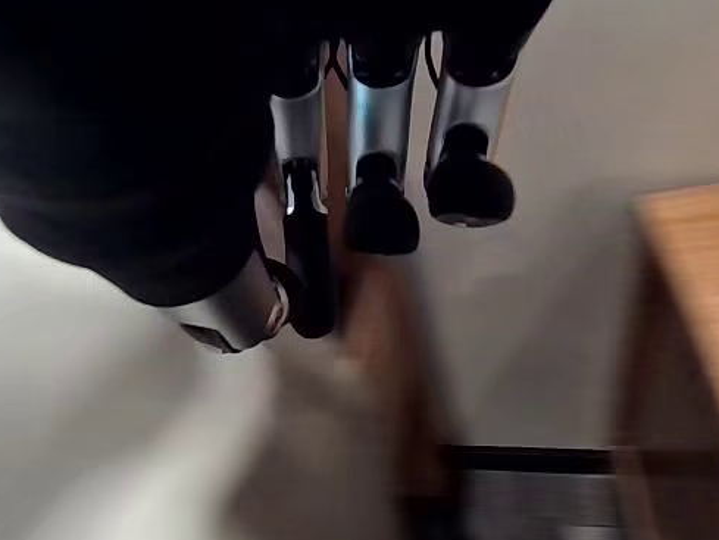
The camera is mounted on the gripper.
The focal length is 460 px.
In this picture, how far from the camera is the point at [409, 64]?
Approximately 12.8 cm
